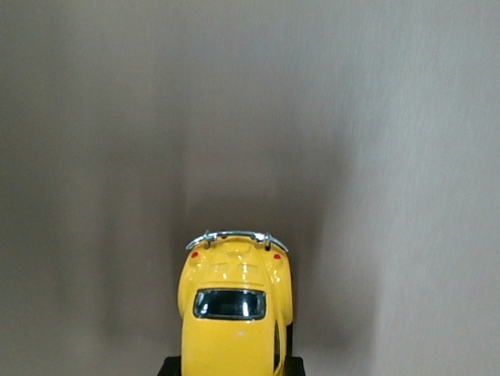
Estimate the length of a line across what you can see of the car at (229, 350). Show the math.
Real span: about 3.9 cm
Edge pixels: (182, 350), (287, 350)
Span in the image = 287 - 182 = 105 px
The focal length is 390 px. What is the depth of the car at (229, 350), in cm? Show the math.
Distance = focal length * real span / span in the image = 390 * 3.9 / 105 = 14.5 cm
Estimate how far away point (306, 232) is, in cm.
16.5
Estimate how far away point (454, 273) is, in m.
0.16
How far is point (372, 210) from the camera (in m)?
0.16
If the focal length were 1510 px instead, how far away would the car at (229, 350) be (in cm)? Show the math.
Distance = focal length * real span / span in the image = 1510 * 3.9 / 105 = 56.1 cm
